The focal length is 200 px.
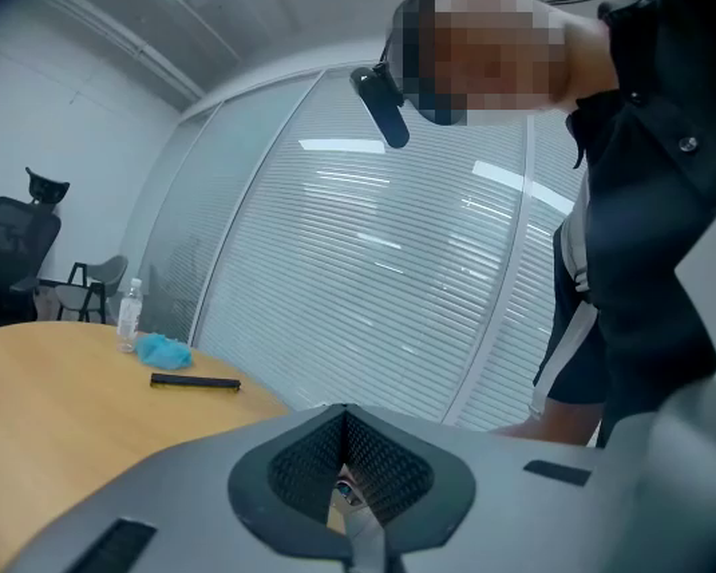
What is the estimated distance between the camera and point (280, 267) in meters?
0.728

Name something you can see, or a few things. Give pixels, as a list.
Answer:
- clear bottle (129, 312)

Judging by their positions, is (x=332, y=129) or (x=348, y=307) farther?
(x=332, y=129)

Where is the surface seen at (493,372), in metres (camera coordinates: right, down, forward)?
(0.381, 0.233, 0.481)

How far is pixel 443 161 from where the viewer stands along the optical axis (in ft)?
2.054

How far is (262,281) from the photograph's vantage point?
0.740 meters

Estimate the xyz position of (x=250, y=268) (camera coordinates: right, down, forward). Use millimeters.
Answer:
(-441, -80, 768)

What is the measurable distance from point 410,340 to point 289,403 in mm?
472

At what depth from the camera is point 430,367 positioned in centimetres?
53.2

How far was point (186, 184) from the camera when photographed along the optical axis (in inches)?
42.69

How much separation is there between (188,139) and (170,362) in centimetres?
209.1

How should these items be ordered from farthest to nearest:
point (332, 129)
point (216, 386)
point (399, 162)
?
1. point (332, 129)
2. point (399, 162)
3. point (216, 386)

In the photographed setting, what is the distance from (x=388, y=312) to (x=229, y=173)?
3.700 ft

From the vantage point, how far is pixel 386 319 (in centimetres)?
59.2

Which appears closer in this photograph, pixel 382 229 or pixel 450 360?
pixel 450 360

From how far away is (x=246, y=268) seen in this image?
30.53 inches

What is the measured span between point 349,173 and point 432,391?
0.790m

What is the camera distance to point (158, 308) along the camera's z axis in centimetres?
93.5
